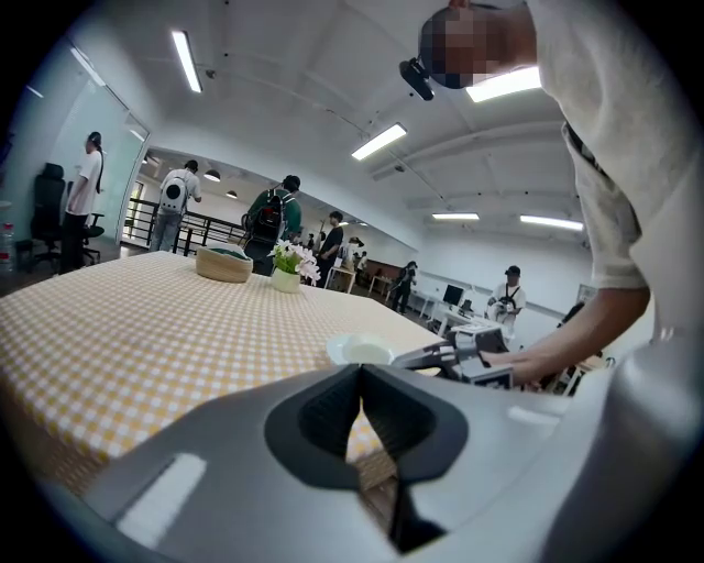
Where in the image can you see a shallow woven basket?
column 224, row 264

